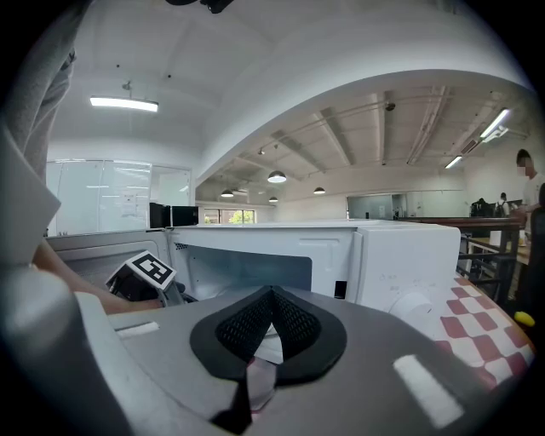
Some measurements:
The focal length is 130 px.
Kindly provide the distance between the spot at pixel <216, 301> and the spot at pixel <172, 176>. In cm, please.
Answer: 353.1 centimetres
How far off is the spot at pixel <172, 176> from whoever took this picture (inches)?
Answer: 98.4 inches
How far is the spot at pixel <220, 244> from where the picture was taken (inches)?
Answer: 7.2 inches
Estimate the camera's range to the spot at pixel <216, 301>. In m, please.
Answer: 0.077 metres
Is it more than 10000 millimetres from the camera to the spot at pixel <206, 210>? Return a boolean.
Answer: false
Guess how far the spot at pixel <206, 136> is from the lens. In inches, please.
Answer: 100.3 inches
